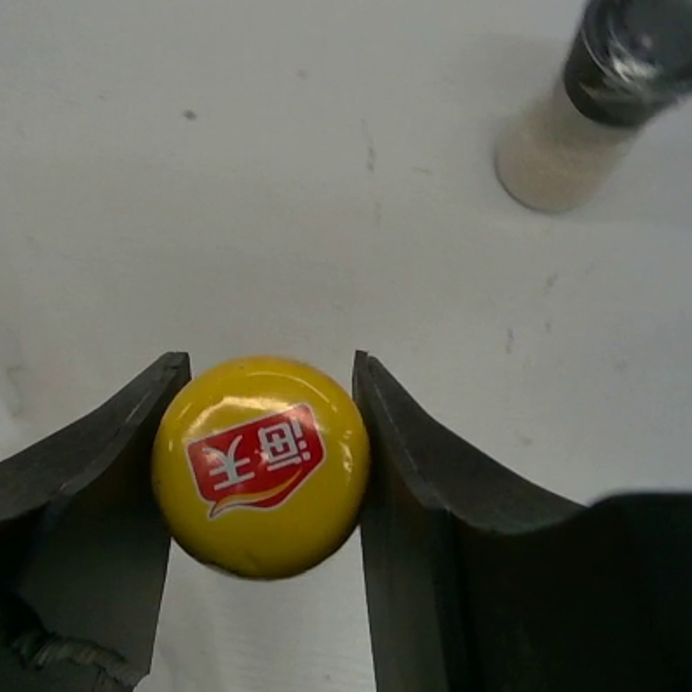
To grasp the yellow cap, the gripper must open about 0.03 meters.
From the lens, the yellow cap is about 0.10 meters away.
